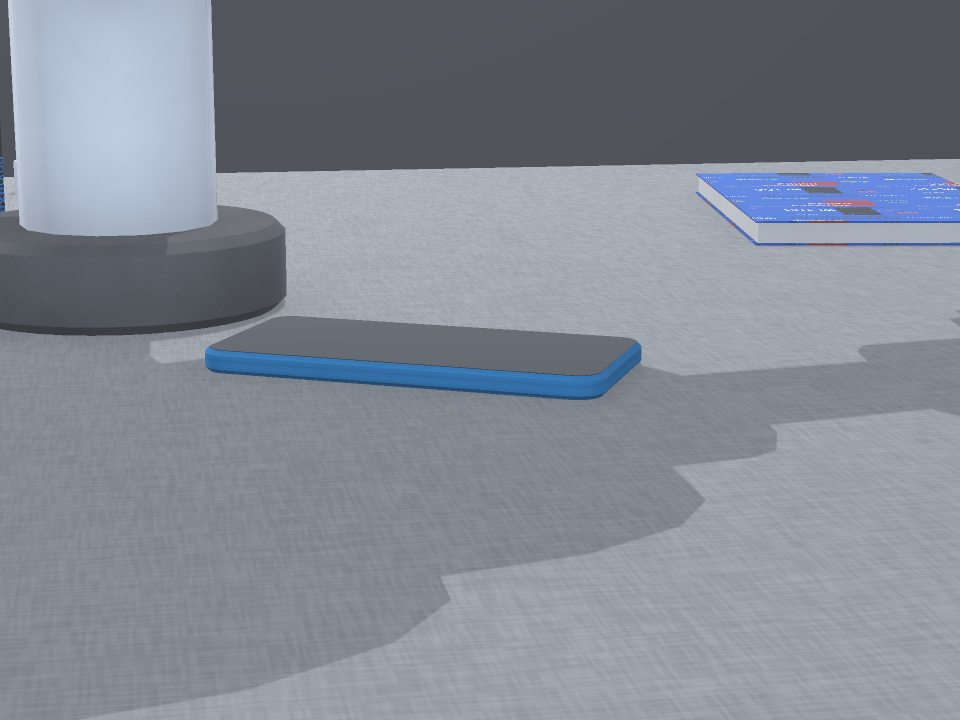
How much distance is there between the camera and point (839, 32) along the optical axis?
4.833 feet

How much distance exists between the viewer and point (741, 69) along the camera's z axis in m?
1.46

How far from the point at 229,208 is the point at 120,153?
93mm

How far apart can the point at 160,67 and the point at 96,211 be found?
6.2 centimetres

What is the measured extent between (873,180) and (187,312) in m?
0.54

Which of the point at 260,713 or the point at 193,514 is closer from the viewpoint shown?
the point at 260,713

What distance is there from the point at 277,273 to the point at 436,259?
0.494 feet

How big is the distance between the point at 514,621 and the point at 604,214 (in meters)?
0.66

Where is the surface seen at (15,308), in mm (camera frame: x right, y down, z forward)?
(-179, -20, 697)

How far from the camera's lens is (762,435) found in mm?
550

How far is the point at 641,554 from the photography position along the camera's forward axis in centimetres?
43.9

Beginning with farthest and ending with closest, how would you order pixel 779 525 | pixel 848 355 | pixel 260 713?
pixel 848 355 → pixel 779 525 → pixel 260 713

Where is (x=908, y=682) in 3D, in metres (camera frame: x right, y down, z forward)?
(0.085, 0.064, 0.361)

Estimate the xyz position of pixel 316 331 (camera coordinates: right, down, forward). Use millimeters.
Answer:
(-60, -10, 663)

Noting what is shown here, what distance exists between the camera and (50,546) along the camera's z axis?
1.457 ft

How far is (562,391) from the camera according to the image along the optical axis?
1.946 ft

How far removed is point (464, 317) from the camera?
28.88 inches

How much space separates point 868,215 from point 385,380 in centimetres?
41.3

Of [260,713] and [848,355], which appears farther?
[848,355]

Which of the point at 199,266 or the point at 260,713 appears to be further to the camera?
the point at 199,266

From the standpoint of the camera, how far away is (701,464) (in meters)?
0.52

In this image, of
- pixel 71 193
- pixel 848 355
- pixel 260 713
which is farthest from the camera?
pixel 71 193

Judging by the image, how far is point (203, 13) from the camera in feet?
2.37
